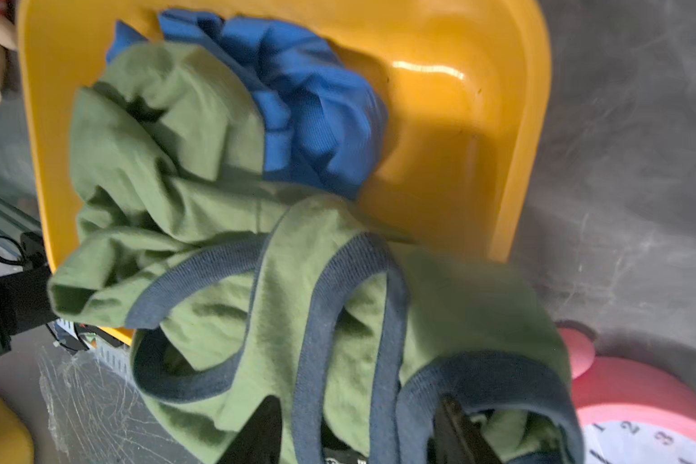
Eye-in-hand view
Centering the tool tip on the yellow basket near (445, 41) calls for a sideways translation of 5 cm to the right.
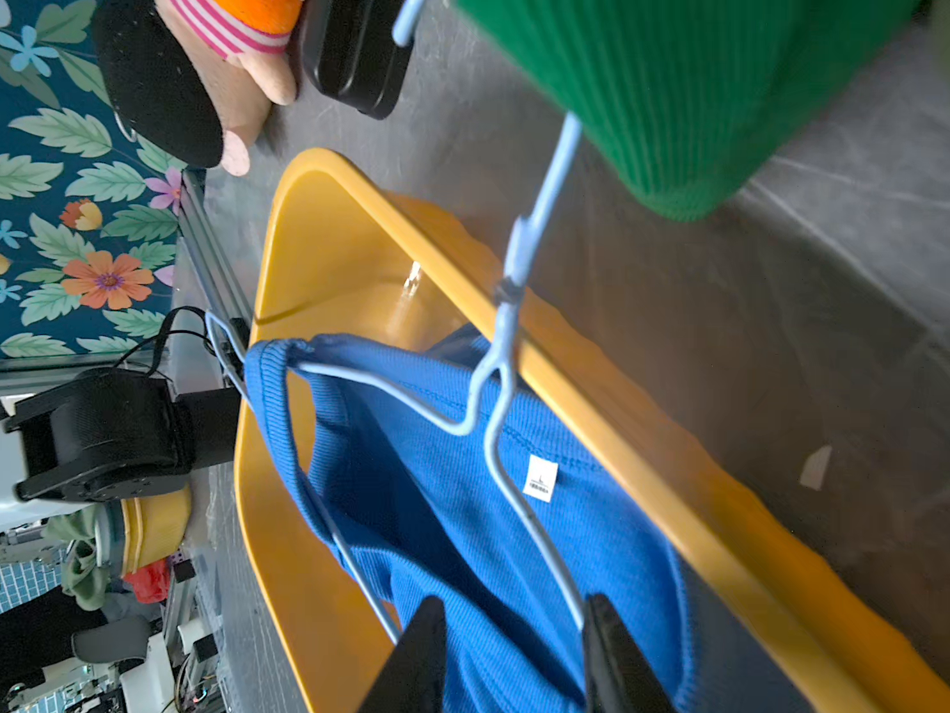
Centering the tool tip on the yellow tray near (350, 235) calls for a sideways translation of 8 cm to the left.
